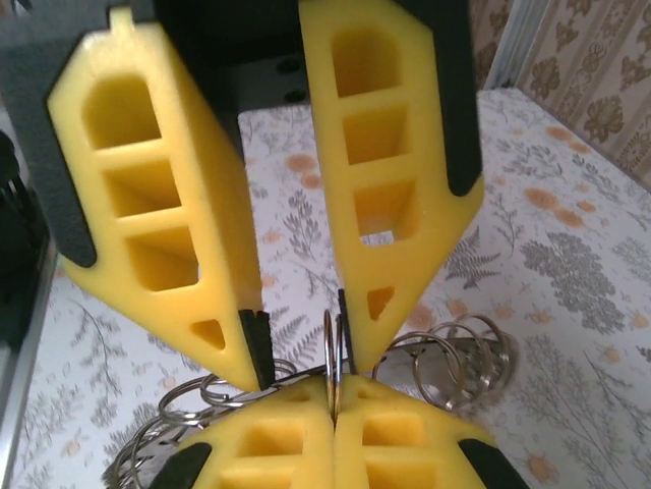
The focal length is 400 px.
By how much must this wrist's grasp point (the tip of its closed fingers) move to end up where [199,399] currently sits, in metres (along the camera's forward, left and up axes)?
(0.209, 0.099, -0.083)

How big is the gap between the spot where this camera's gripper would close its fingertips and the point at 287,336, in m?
0.256

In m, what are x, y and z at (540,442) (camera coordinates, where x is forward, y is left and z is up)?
(0.294, -0.159, -0.148)

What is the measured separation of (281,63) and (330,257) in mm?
313

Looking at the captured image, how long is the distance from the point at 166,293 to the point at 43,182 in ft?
0.086

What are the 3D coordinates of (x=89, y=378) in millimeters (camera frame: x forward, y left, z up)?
(307, 187, -105)

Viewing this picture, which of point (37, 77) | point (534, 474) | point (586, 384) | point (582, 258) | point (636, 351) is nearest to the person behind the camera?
point (37, 77)

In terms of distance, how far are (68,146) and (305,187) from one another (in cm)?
42.3

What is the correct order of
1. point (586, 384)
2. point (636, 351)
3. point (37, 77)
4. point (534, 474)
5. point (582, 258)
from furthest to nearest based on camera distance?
point (582, 258)
point (636, 351)
point (586, 384)
point (534, 474)
point (37, 77)

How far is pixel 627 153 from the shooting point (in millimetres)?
579

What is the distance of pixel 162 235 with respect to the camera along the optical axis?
68 millimetres

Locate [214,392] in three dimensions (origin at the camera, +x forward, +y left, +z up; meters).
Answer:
(0.304, 0.088, -0.114)

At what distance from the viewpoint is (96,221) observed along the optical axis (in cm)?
6.4

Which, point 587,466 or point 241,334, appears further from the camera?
point 587,466

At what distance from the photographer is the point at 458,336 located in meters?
0.351

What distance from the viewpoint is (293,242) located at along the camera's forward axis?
16.47 inches

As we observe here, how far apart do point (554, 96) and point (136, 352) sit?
745 mm

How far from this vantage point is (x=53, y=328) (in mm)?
335

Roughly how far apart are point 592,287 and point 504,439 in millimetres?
200

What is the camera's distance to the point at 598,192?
0.510 m

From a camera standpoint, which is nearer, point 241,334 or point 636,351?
point 241,334

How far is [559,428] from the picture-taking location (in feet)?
0.990

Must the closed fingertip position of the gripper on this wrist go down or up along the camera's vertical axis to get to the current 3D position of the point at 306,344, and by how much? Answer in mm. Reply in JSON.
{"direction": "down", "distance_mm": 50}

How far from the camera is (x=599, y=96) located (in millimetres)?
605

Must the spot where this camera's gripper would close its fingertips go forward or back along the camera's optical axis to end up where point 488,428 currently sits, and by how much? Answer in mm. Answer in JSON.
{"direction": "forward", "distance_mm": 205}

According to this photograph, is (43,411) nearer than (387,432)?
No
